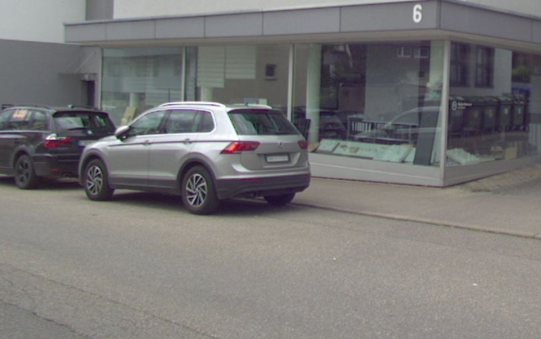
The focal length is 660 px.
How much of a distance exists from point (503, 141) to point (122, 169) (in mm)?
9917

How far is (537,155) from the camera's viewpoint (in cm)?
1551

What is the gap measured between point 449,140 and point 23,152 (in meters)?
8.49

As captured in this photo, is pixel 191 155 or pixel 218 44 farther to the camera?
pixel 218 44

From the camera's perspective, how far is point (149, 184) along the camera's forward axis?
1080 centimetres

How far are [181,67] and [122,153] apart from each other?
7.79m

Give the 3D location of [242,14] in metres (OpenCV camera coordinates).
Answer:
(-0.59, -3.29, 14.48)

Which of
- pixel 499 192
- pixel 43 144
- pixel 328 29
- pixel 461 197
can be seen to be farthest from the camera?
pixel 43 144

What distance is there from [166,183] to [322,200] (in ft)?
8.15

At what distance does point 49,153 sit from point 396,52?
7049mm

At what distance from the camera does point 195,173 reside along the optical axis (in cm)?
1000

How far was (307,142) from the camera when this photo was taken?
34.6 feet

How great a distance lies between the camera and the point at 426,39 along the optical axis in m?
12.0

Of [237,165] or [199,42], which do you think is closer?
[237,165]

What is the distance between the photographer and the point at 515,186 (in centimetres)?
1216

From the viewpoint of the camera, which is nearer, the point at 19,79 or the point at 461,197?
the point at 461,197

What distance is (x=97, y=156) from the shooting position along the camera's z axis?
12160 millimetres

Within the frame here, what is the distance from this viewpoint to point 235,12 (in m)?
14.5

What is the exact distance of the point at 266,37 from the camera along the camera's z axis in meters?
14.6

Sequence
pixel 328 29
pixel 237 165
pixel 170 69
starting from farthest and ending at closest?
1. pixel 170 69
2. pixel 328 29
3. pixel 237 165

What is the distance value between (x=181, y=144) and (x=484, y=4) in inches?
232

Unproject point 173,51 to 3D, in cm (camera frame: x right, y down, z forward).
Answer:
(-262, -319, 1879)

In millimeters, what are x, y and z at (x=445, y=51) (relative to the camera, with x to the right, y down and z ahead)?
(3426, -2229, 12490)
